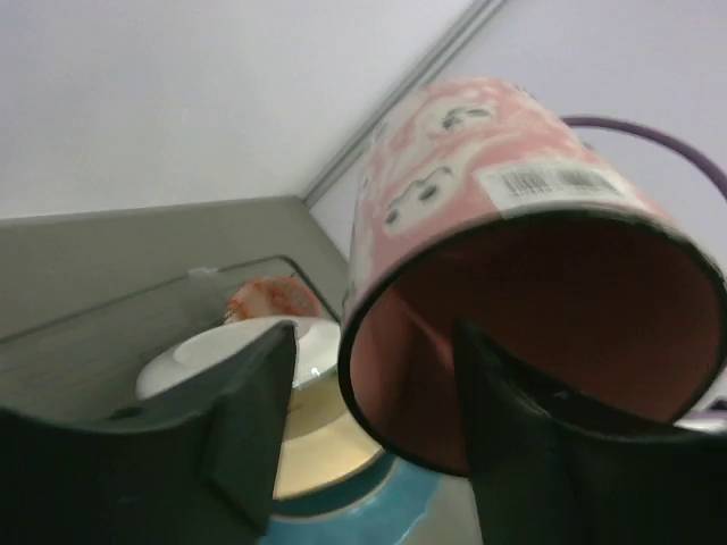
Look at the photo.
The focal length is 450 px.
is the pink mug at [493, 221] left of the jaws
No
